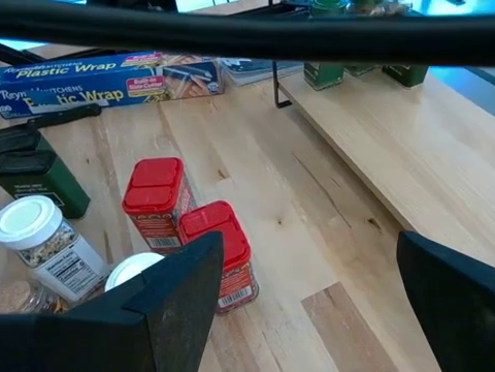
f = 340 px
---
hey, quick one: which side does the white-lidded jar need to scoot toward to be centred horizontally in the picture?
right

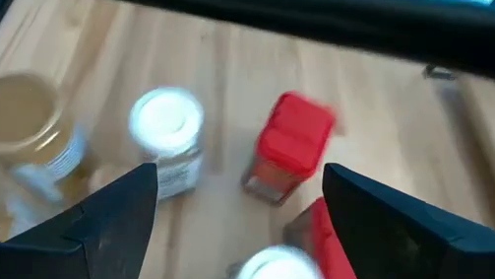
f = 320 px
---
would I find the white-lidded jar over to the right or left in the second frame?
left

